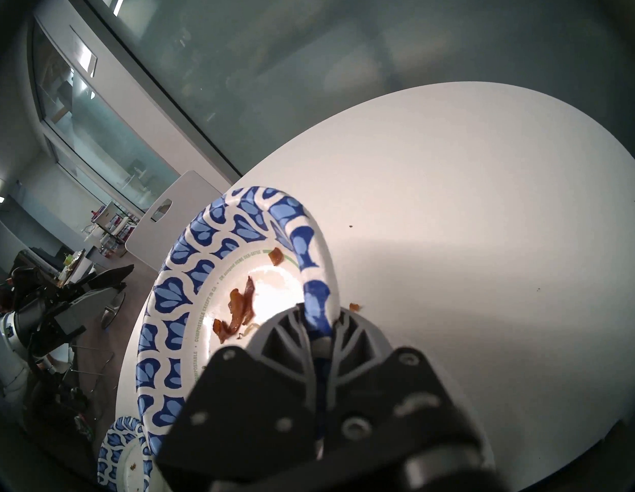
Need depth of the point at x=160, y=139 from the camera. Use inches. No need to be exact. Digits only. 49
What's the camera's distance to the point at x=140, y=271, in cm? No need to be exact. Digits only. 321
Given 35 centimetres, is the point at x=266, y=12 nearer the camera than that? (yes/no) No
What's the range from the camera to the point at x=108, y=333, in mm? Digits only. 2677
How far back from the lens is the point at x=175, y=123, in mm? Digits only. 1046
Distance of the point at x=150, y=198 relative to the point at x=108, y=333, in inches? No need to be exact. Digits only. 70
